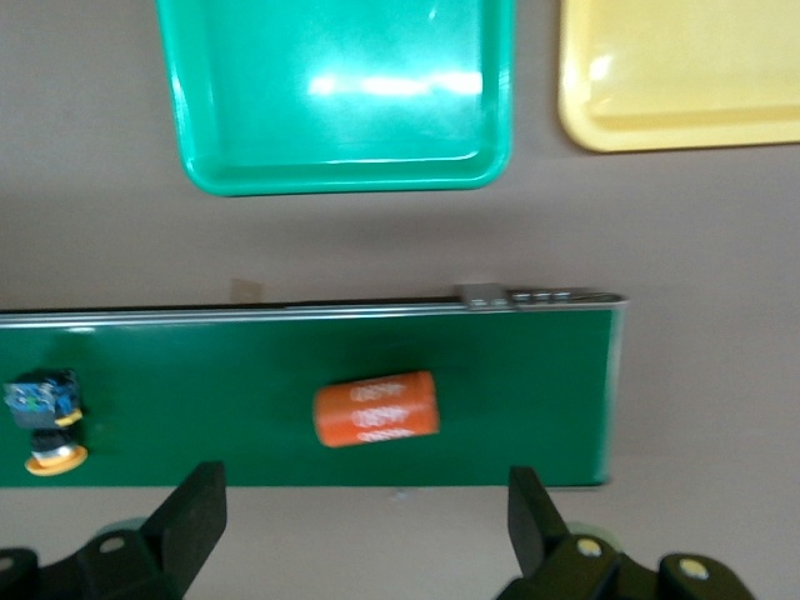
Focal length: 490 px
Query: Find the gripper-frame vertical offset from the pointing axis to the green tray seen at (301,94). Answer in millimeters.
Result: up by 195 mm
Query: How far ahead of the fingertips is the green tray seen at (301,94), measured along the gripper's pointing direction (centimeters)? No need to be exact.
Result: about 23 cm
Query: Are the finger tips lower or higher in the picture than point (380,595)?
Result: higher
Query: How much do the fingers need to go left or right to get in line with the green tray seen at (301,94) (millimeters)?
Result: left by 66 mm
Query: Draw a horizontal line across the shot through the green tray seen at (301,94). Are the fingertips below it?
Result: yes
